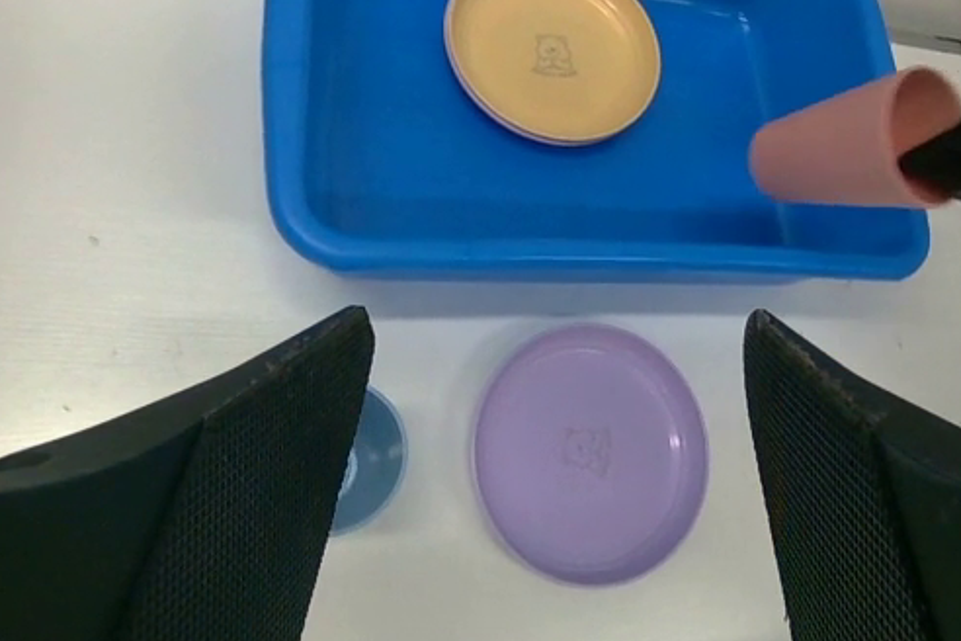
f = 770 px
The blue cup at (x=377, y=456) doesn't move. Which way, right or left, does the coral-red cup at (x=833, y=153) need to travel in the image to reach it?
Left
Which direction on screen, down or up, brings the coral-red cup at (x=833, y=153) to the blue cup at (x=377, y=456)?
Down
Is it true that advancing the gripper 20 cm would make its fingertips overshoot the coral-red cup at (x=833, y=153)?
No
